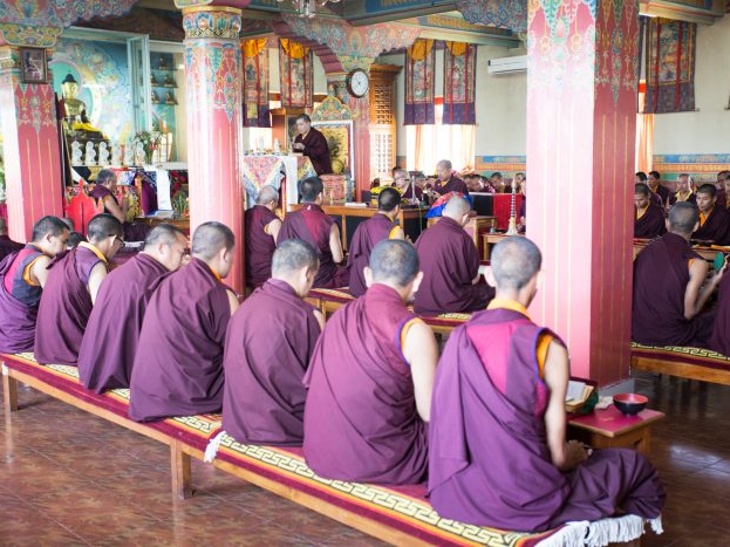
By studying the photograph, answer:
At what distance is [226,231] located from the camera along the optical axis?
389 cm

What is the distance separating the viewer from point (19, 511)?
366cm

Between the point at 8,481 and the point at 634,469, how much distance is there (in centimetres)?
293

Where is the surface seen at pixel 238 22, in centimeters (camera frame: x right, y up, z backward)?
(-116, 231, -760)

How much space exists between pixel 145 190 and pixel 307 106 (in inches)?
244

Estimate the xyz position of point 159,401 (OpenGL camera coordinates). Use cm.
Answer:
(-97, -60, -390)

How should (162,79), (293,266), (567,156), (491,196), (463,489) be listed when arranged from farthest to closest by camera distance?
(162,79), (491,196), (567,156), (293,266), (463,489)

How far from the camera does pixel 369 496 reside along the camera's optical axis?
298cm

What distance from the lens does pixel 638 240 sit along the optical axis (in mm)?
8097

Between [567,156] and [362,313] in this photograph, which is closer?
[362,313]

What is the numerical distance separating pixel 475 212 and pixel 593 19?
474 centimetres

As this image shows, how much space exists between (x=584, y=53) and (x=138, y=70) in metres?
11.0

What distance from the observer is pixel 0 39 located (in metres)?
8.53

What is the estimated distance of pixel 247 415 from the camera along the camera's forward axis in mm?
3449

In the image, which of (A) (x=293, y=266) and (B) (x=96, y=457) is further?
(B) (x=96, y=457)

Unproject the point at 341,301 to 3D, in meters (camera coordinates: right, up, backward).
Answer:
(-0.19, -0.23, -6.64)

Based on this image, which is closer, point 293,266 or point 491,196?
point 293,266

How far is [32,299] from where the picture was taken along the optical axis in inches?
205

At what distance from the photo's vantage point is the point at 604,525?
265 cm

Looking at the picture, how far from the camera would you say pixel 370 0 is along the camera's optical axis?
11.7 metres

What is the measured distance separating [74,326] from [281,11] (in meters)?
7.89

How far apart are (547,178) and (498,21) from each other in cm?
665

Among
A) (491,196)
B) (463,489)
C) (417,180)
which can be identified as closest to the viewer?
(463,489)
